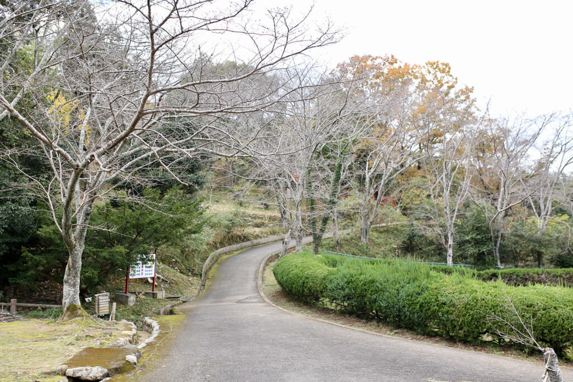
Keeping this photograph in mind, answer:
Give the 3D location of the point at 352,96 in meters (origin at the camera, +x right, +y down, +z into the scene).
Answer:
(2.59, -3.70, 14.69)

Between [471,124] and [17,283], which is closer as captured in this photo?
[17,283]

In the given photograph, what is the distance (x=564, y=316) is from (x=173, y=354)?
6182mm

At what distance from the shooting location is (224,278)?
727 inches

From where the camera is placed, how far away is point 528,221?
75.2 ft

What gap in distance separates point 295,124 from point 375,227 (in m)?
19.3

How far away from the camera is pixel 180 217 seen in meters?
11.2

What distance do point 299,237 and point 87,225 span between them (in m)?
10.4

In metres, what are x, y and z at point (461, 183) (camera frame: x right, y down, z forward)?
(10.10, -0.42, 21.69)

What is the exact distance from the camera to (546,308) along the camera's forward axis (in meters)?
5.91

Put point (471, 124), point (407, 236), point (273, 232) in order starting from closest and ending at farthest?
point (471, 124)
point (407, 236)
point (273, 232)

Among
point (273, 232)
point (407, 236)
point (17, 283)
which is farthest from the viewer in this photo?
point (273, 232)

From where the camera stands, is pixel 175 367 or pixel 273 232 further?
pixel 273 232

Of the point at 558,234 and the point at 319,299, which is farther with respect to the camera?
the point at 558,234

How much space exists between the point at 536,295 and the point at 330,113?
9.22 m

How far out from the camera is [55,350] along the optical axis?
5750 millimetres

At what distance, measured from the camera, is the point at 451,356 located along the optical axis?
5.87m

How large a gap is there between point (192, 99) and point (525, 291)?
7450 mm

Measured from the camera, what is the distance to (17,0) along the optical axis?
7.48m

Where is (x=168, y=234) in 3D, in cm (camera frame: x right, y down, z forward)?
(-357, 131, 1139)

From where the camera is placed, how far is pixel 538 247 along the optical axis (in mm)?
19781

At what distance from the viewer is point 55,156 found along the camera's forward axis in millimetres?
10344

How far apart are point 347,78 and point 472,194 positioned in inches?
526
